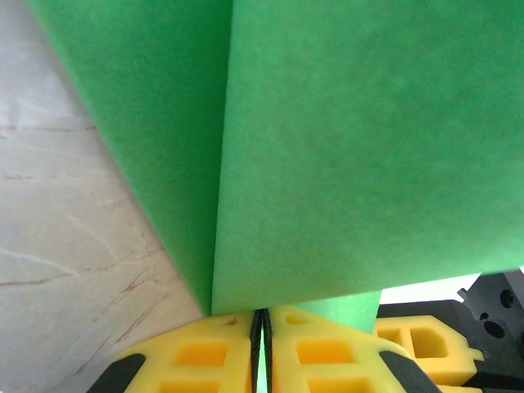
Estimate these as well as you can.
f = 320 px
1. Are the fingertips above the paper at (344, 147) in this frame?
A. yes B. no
B. no
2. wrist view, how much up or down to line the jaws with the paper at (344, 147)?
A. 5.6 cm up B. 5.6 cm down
A. 5.6 cm up
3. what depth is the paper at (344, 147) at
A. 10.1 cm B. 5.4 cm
B. 5.4 cm
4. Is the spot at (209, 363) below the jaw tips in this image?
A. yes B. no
A. yes
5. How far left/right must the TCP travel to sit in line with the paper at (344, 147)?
1.4 cm to the right
